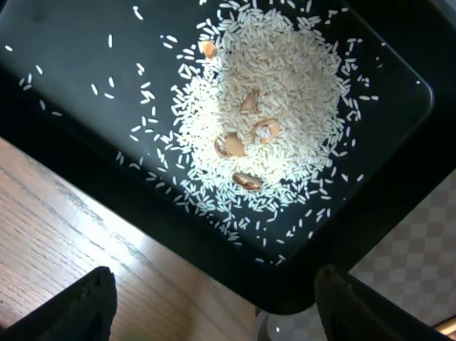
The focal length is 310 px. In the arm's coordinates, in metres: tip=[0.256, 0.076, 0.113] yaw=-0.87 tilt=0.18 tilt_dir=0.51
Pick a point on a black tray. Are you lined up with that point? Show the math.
Black tray: pixel (437, 119)
Going straight down, the gripper lands at: (206, 172)
Error right in the image ~ 0.148 m
Error up in the image ~ 0.039 m
Image right, in the arm's axes = (cos(yaw), sin(yaw)) = (cos(-0.87), sin(-0.87)) = (0.645, -0.764)
Image up, in the arm's axes = (-sin(yaw), cos(yaw)) = (0.764, 0.645)
Move = error right * image right + error up * image up = 0.148 * (0.645, -0.764) + 0.039 * (0.764, 0.645) = (0.125, -0.088) m
Goal = tip + move = (0.256, 0.076) + (0.125, -0.088) = (0.381, -0.012) m
Distance to move = sqrt(0.125**2 + (-0.088)**2) = 0.153 m
Lined up (within 0.02 m)? 0.153 >= 0.02, so no
